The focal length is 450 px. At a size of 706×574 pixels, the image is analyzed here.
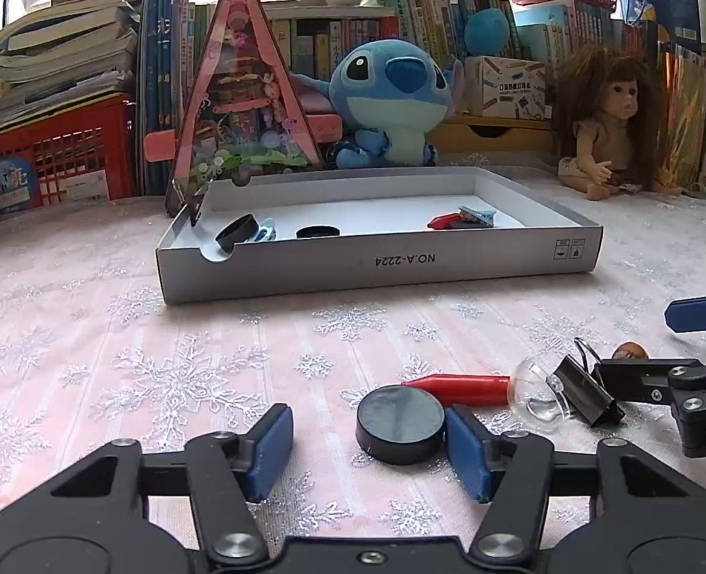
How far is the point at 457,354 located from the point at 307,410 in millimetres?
80

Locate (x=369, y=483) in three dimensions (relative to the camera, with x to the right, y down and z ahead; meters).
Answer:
(0.005, 0.067, 0.144)

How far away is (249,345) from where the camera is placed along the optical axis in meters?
0.223

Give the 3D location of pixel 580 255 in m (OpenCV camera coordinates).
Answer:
(0.164, -0.024, 0.297)

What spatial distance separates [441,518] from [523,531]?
75 millimetres

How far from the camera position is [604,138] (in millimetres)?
568

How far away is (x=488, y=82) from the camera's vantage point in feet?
2.010

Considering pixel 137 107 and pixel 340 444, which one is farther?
pixel 137 107

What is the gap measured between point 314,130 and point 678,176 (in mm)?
704

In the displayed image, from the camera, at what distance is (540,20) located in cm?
64.8

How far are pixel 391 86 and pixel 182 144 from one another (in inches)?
9.32

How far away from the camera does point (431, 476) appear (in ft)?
0.477

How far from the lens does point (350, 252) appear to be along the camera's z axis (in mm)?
266

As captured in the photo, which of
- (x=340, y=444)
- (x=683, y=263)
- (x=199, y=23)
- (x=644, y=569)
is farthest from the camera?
(x=199, y=23)

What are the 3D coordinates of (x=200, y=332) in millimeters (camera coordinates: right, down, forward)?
(-83, 24, 235)

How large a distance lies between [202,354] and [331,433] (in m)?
0.086

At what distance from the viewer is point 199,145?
1.509ft

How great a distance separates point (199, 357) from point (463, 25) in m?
0.660

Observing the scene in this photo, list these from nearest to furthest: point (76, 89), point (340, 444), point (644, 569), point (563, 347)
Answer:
point (644, 569) < point (340, 444) < point (563, 347) < point (76, 89)

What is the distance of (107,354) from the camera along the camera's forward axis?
214mm

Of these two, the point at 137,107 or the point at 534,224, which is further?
the point at 137,107

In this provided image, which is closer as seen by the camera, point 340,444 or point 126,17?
point 340,444

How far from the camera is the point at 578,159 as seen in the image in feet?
1.885
